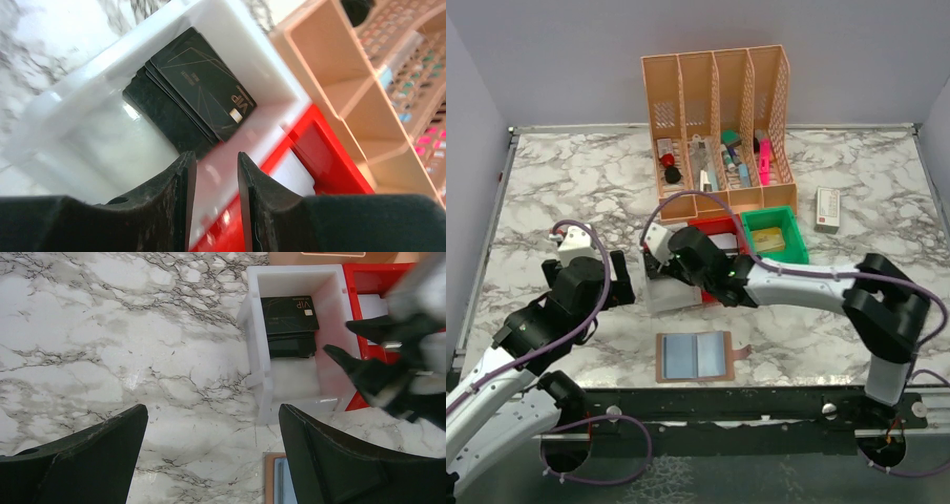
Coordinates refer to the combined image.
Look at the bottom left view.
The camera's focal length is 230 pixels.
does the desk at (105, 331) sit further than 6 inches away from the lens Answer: yes
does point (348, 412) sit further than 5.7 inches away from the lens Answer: yes
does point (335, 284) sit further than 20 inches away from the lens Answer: no
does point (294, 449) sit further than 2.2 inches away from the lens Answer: yes
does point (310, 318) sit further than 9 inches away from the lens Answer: yes
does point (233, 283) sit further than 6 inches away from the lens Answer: yes
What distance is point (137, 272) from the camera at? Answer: 12.3 inches
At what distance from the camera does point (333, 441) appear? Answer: 3.4 inches
